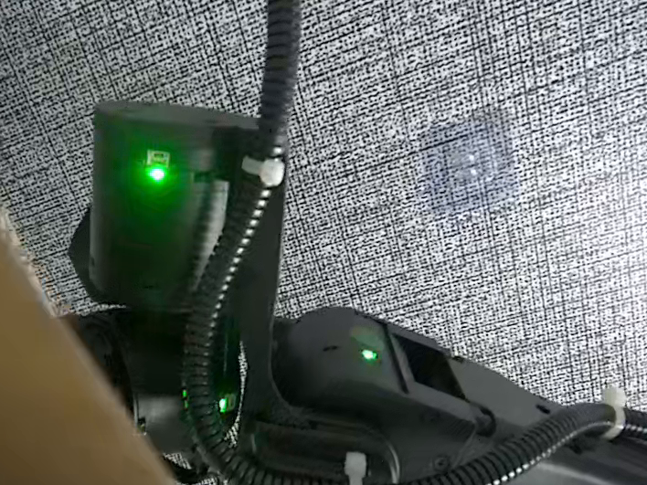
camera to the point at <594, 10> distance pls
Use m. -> approx. 0.48 meters
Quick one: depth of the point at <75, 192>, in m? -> approx. 0.48 meters
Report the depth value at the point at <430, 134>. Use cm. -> approx. 50 centimeters
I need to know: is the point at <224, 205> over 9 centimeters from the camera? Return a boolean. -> true
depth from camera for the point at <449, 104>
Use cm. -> approx. 49 centimeters
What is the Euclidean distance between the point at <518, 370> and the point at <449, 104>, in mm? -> approx. 230 millimeters
